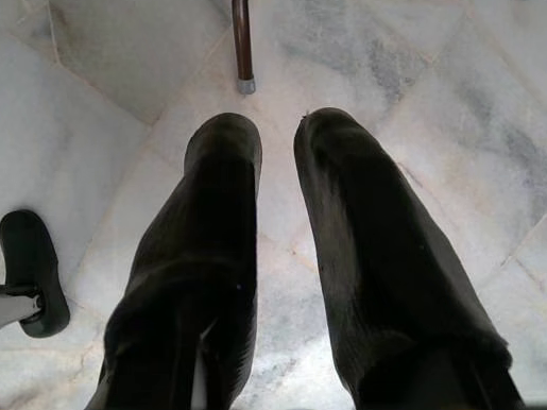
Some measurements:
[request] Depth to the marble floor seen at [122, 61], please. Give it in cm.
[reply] 62.9 centimetres
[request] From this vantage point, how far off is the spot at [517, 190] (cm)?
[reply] 67.5 centimetres
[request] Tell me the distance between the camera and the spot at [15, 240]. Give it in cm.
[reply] 62.5 centimetres
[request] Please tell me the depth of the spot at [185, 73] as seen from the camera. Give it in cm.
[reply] 63.3 centimetres
